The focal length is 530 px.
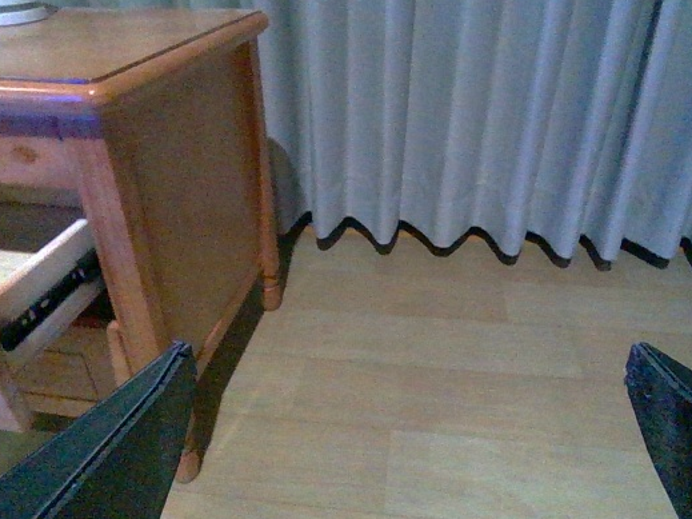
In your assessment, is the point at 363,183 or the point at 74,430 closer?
the point at 74,430

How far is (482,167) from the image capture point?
1023 mm

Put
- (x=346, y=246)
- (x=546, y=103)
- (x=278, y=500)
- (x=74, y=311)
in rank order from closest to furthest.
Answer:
(x=74, y=311)
(x=278, y=500)
(x=546, y=103)
(x=346, y=246)

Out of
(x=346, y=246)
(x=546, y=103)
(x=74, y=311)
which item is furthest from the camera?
(x=346, y=246)

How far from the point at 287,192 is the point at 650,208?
717 millimetres

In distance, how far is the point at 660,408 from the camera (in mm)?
89

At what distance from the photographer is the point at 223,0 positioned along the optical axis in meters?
0.88

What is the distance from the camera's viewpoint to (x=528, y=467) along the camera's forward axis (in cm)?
69.5

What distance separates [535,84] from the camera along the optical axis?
0.87 metres

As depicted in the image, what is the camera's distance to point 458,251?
3.742 feet

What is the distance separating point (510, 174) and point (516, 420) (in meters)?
0.47

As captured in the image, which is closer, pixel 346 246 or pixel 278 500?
pixel 278 500

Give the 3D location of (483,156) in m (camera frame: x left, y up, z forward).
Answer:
(-0.265, 0.198, 1.008)

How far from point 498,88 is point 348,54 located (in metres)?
0.27

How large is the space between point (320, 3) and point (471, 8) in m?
0.24

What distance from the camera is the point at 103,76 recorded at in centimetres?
41.8

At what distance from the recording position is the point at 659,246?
1.00 meters

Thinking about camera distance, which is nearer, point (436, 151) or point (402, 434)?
point (402, 434)

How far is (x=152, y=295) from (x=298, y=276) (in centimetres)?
57.4

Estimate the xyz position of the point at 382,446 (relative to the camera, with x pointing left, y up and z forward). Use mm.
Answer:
(-50, -255, 732)

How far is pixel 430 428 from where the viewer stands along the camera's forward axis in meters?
0.75

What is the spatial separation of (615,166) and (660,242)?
17.6cm

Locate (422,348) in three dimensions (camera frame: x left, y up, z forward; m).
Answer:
(-0.127, -0.149, 0.889)
